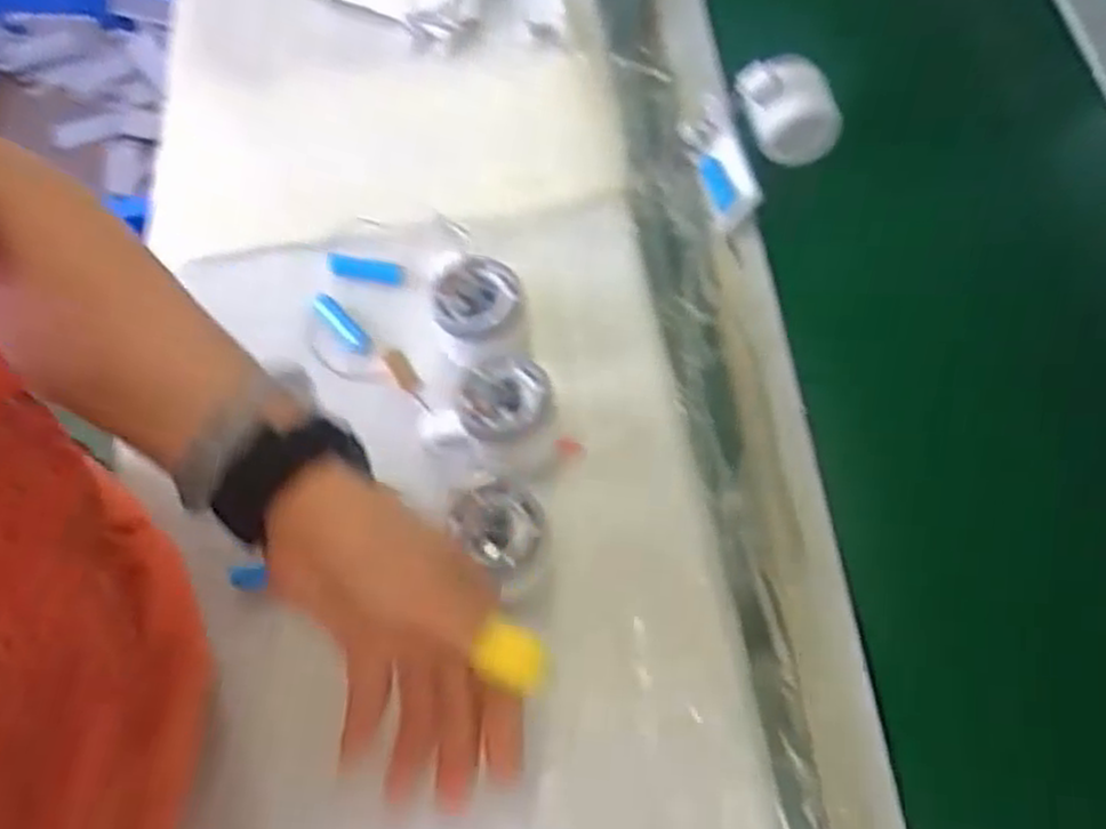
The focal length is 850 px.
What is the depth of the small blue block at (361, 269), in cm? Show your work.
Edge pixels: (327, 263), (406, 277)
Actual size ≈ 5.7 cm
Apparent size = √((406 - 327)² + (277 - 263)²) = 80 px
Distance = focal length · actual size / apparent size = 850 · 5.7 / 80 = 60.6 cm
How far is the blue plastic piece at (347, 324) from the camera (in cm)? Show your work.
Edge pixels: (316, 295), (371, 354)
Actual size ≈ 5.4 cm
Apparent size = √((371 - 316)² + (354 - 295)²) = 81 px
Distance = focal length · actual size / apparent size = 850 · 5.4 / 81 = 56.7 cm
